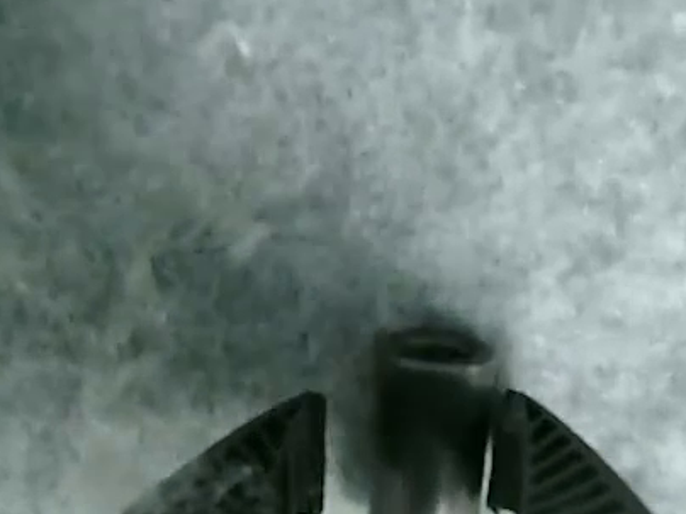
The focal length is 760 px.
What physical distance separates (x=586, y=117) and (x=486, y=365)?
3.9 centimetres

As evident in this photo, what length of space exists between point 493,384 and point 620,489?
0.075 feet

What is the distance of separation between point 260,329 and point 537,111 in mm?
55

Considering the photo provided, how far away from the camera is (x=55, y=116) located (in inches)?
4.88

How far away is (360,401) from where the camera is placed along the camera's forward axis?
0.124 m

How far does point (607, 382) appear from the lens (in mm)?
118

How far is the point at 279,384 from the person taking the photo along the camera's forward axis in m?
0.126

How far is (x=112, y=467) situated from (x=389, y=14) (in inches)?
3.45

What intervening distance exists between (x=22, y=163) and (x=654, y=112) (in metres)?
0.098

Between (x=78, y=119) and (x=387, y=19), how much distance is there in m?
0.051

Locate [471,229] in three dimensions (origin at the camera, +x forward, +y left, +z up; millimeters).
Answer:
(117, -20, 4)

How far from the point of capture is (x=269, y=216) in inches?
4.78

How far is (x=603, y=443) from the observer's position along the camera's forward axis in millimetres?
120

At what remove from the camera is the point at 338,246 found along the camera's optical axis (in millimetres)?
121

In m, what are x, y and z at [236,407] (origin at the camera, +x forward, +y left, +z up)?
(0.128, 0.018, -0.025)

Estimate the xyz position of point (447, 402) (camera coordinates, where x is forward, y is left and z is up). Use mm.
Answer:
(105, -15, -20)

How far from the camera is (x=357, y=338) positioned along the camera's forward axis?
123 mm

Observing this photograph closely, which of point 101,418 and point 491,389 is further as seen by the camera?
point 101,418

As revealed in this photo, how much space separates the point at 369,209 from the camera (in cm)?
11.9
